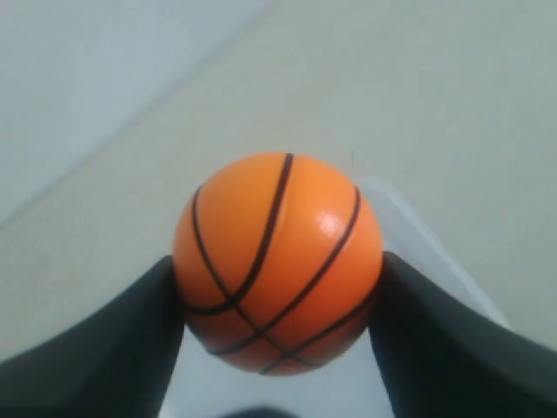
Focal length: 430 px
Query: Which is farther from the spot the photo was taken from, pixel 360,225 or pixel 90,144?
Result: Pixel 90,144 is the more distant one.
Query: For pixel 46,154 and pixel 390,258, whose distance to the camera is larger?
Result: Pixel 46,154 is further.
Query: Depth reading at pixel 144,23?
Result: Close to 0.361 m.
Query: Estimate the camera's range to pixel 531,153.
Result: 0.320 m or so.
Query: If you measured straight from pixel 144,23 to pixel 74,139 with a ruler, what would you get?
Result: Straight line: 0.142 m.
